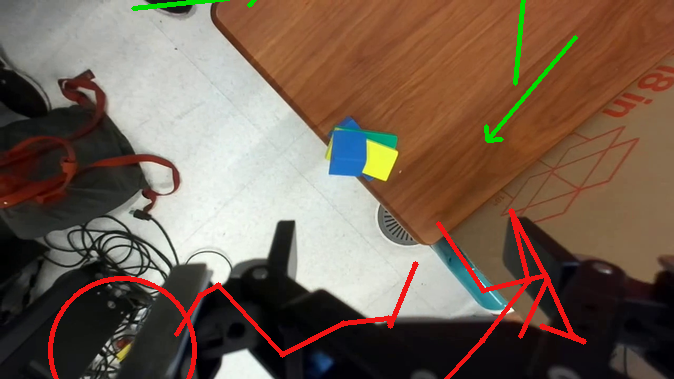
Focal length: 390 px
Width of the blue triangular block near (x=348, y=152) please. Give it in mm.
30
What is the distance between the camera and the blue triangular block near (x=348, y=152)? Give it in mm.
331
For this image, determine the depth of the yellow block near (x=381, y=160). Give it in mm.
339
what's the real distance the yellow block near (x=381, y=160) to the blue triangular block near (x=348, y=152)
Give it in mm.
31
